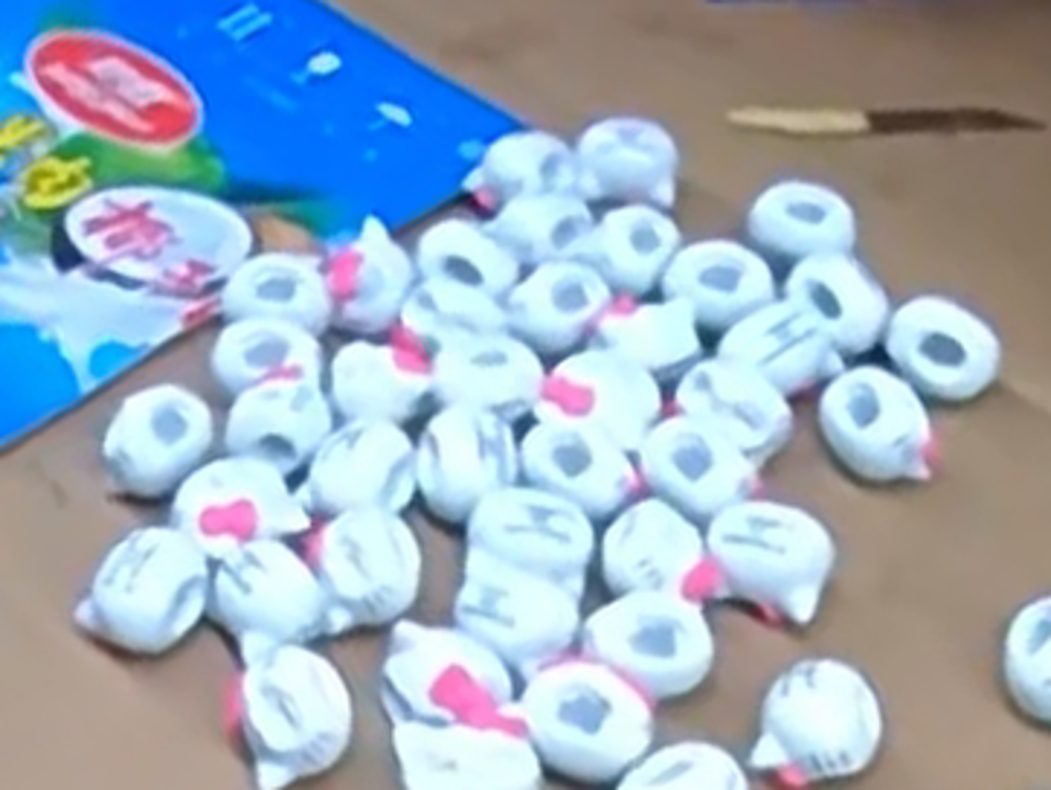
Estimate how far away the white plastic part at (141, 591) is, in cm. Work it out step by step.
Edge pixels: (76, 605), (207, 604)
Actual size across the view ≈ 2.7 cm
Apparent size = √((207 - 76)² + (605 - 604)²) = 131 px
Focal length ≈ 2080 px
Depth = focal length · actual size / apparent size = 2080 · 2.7 / 131 = 42.9 cm
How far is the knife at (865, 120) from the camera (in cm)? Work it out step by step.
Edge pixels: (729, 124), (1039, 120)
Actual size across the view ≈ 8.6 cm
Apparent size = √((1039 - 729)² + (124 - 120)²) = 310 px
Depth = focal length · actual size / apparent size = 2080 · 8.6 / 310 = 57.7 cm
